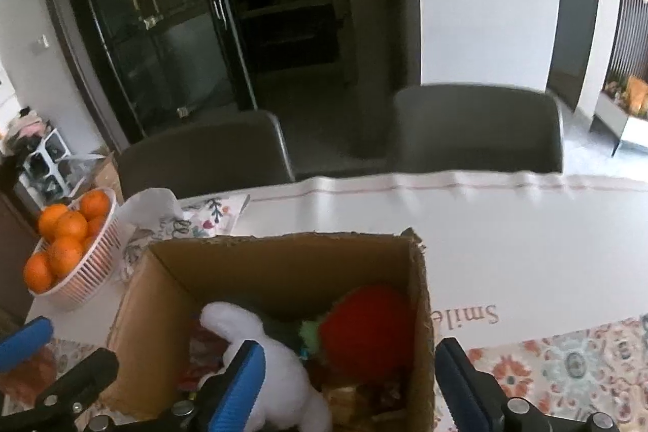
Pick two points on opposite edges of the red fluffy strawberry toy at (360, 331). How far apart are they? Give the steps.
Real size ≈ 7.6 cm
Edge pixels: (344, 296), (384, 380)
Size in pixels = sqrt((384 - 344)^2 + (380 - 296)^2) = 93 px
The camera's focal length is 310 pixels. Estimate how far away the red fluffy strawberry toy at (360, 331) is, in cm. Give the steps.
Distance from the camera = focal length * real size / size in pixels = 310 * 7.6 / 93 = 25.3 cm
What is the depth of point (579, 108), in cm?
193.9
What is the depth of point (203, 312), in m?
0.23
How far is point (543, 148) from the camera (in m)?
0.50
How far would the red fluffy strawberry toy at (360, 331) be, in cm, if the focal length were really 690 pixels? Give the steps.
Distance from the camera = focal length * real size / size in pixels = 690 * 7.6 / 93 = 56.4 cm
